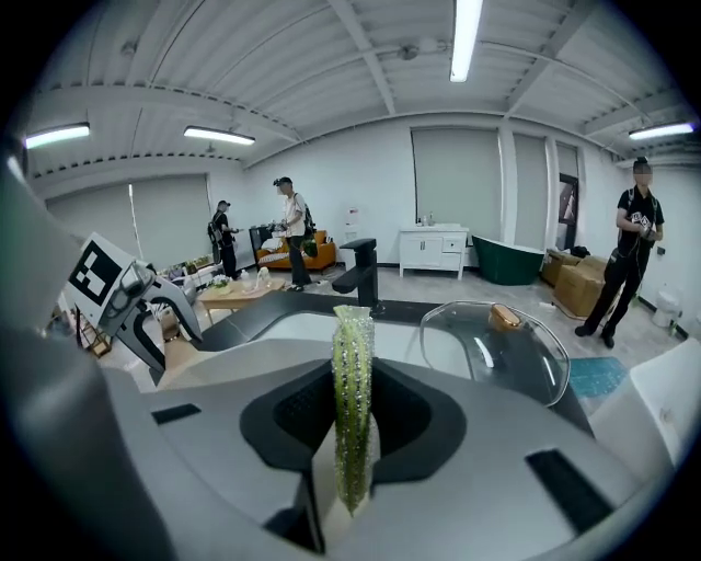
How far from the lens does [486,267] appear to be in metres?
2.171

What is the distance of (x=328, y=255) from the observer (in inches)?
134.09

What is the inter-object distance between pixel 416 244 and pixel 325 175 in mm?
2252

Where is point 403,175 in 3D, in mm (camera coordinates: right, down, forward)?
(858, -1808, 2571)

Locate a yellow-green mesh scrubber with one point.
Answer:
(353, 384)

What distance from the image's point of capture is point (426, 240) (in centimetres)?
236.6

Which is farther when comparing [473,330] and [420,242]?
[420,242]

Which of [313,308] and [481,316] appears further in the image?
[313,308]

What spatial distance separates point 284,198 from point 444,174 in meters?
3.366

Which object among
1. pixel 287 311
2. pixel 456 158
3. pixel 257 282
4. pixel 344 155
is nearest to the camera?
pixel 287 311

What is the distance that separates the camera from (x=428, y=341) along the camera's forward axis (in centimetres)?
29.8

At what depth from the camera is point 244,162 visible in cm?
332.6

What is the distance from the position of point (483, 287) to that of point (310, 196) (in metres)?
3.589

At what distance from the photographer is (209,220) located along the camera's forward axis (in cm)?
312.7

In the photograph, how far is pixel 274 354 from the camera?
19.5 centimetres

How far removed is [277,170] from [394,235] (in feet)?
10.119

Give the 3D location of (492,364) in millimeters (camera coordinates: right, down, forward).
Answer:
(227, 140, 209)

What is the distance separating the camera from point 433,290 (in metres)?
2.169
